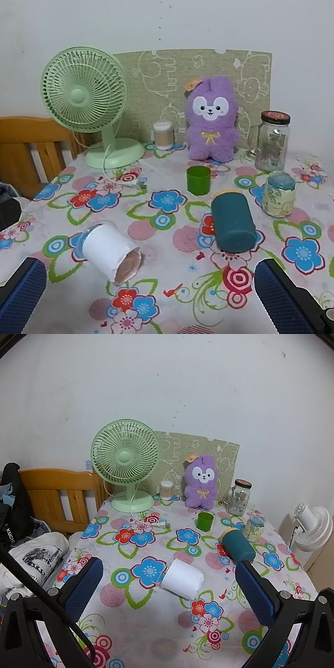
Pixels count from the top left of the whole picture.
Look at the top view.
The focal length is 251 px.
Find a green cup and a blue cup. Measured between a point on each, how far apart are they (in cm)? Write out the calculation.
Green cup: at (197, 180), depth ≈ 50.6 cm
Blue cup: at (231, 223), depth ≈ 36.8 cm
Gap across the image ≈ 7.5 cm
Depth gap = 50.6 - 36.8 = 13.8 cm
Distance = sqrt(gap across the image^2 + depth gap^2) = sqrt(7.5^2 + 13.8^2) = 15.7 cm
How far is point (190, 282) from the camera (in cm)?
34.6
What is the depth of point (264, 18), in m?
0.489
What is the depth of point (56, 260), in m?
0.405
